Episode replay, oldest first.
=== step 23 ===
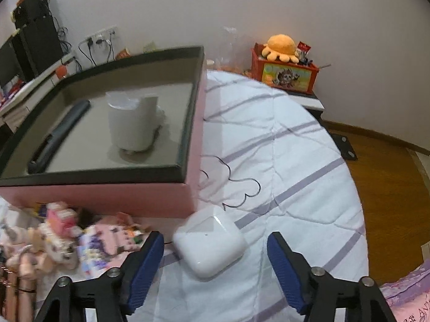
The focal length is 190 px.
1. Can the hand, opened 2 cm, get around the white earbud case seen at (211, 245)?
no
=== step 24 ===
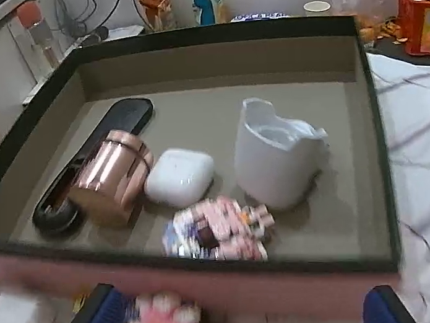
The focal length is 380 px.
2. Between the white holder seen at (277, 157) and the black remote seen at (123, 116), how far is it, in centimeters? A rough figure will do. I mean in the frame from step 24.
17 cm
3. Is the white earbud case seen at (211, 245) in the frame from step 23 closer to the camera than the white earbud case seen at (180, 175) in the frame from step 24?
yes
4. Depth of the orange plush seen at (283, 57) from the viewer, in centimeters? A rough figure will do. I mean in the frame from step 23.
69 cm
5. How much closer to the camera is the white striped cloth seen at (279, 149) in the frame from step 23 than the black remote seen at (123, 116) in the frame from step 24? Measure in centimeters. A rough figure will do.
15 cm
